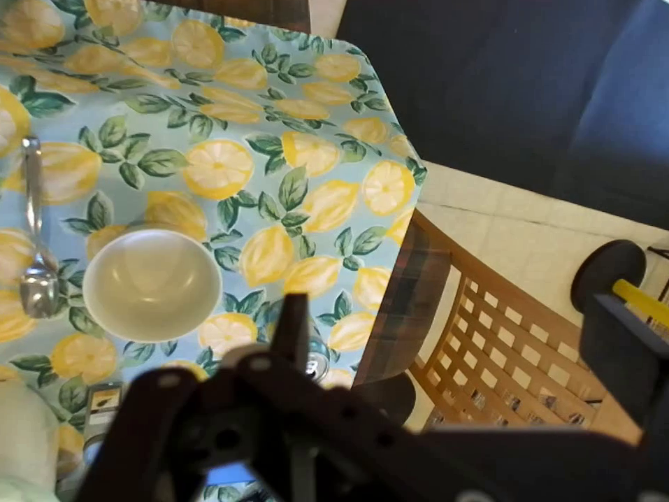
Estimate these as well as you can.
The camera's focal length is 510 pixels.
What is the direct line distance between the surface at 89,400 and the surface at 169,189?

Around 0.309 m, point to point.

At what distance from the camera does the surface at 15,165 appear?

That's 0.539 m.

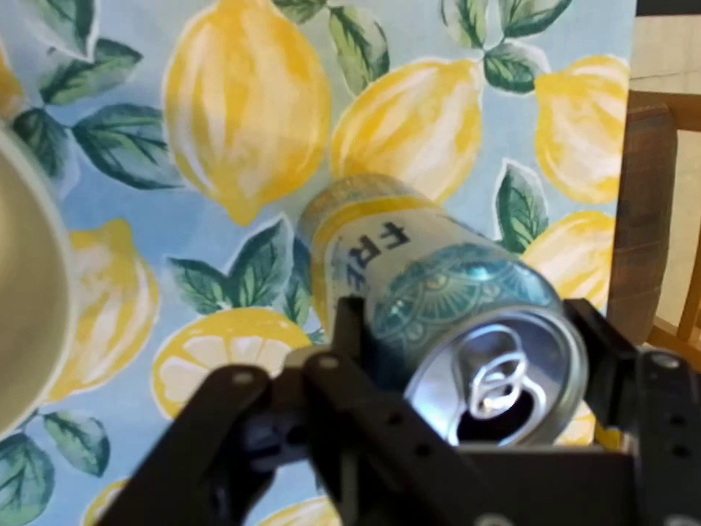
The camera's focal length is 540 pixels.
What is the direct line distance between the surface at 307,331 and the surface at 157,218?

Around 0.089 m, point to point.

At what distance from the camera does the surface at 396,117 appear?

That's 0.243 m.

